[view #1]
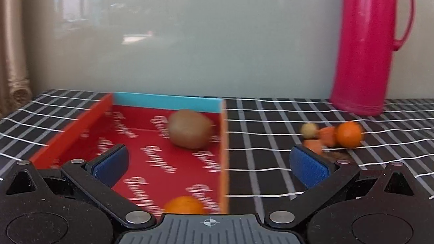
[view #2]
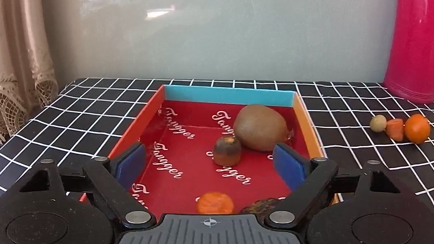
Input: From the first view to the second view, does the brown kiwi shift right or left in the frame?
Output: Right.
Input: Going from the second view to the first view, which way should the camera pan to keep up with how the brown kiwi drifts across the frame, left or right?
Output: Left.
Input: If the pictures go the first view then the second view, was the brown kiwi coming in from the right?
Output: No.
